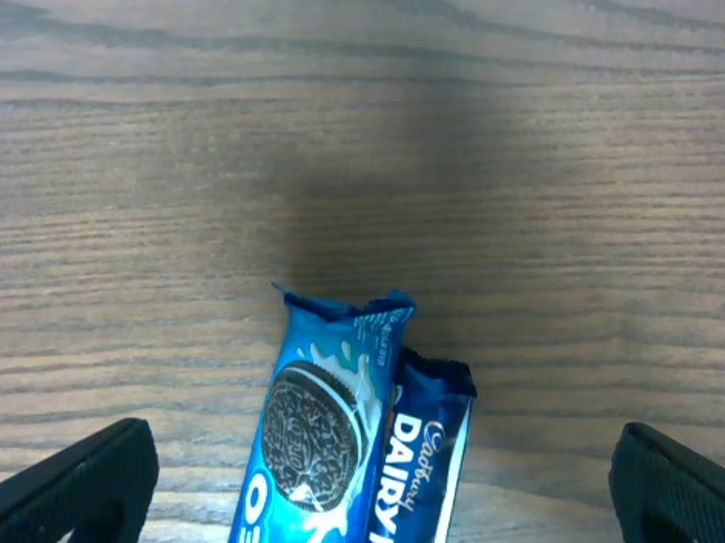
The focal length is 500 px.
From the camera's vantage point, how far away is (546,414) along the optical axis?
205 mm

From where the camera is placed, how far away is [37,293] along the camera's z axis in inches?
8.71

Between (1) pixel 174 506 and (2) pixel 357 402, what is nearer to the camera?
(2) pixel 357 402

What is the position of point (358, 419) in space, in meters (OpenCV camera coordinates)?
(-0.001, 0.050, 0.169)

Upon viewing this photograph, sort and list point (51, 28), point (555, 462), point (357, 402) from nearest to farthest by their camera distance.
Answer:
point (357, 402) < point (555, 462) < point (51, 28)

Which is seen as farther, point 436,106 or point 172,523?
point 436,106

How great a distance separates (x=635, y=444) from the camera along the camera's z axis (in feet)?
0.280

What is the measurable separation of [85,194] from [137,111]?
0.045 m

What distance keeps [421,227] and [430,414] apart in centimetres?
8.2

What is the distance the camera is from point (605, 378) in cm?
20.7

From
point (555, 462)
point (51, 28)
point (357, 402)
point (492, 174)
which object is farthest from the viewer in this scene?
point (51, 28)

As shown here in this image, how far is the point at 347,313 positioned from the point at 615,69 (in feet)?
0.582

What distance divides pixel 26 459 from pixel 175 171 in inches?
5.36

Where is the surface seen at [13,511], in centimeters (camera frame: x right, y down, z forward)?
(-4.3, 3.0, 6.3)

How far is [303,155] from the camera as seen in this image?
22.9 centimetres

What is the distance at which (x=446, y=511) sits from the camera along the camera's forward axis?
0.188 meters

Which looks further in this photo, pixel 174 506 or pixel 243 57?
pixel 243 57

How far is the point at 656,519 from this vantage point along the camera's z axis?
0.080 m

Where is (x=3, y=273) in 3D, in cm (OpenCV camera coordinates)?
(-15.7, 0.1, 22.3)

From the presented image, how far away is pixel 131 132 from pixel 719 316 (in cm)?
27.7

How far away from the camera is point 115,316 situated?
0.716 ft

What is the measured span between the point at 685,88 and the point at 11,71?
322 mm

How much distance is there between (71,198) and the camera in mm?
229
